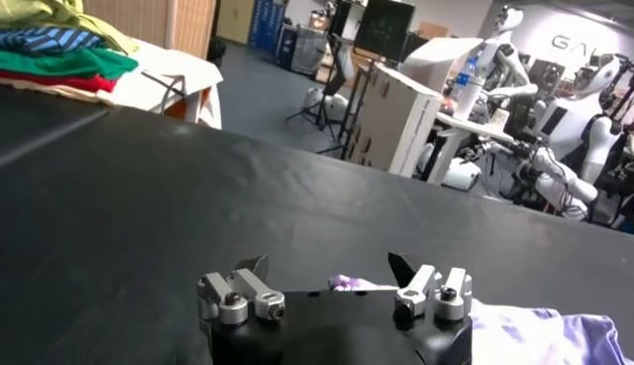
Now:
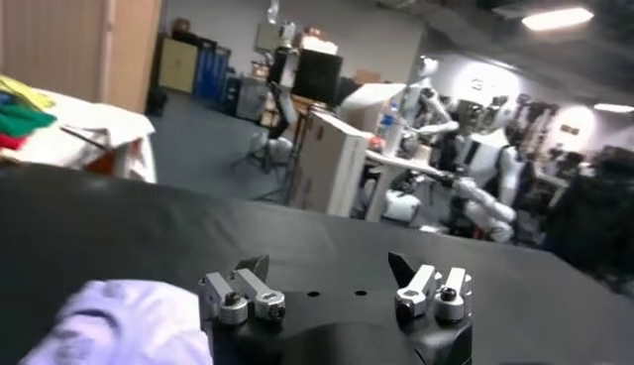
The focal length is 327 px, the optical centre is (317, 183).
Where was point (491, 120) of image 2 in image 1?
[586, 83]
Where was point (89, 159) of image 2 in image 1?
[168, 104]
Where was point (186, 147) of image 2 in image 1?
[243, 99]
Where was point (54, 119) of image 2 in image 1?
[136, 64]
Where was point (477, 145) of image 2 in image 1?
[564, 112]
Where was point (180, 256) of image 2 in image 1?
[267, 207]
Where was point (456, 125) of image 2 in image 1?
[535, 88]
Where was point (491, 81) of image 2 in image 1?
[581, 38]
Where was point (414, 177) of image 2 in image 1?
[481, 143]
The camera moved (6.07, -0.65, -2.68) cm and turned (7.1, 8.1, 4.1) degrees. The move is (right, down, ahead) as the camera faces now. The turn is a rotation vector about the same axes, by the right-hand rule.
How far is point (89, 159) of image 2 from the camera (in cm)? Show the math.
In image 1: (168, 104)
Lens distortion: small
Without the rotation = (168, 104) rotated by (-7.1, -8.1, -4.1) degrees = (108, 154)
Disparity in x = 108 - 89 = 19 px
Pixels from centre = 108 - 317 = -209 px
Depth = (focal length * move right - pixels from centre * move ahead) / disparity = (327 * 6.07 - (-209) * (-2.68)) / 19 = (1984.89 - 560.12) / 19 = 1424.77 / 19 = 75.0 cm
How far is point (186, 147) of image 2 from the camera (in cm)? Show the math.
In image 1: (243, 99)
Lens distortion: small
Without the rotation = (243, 99) rotated by (-7.1, -8.1, -4.1) degrees = (190, 146)
Disparity in x = 190 - 186 = 4 px, too small to triangulate
Depth by eye ~ 352.4 cm
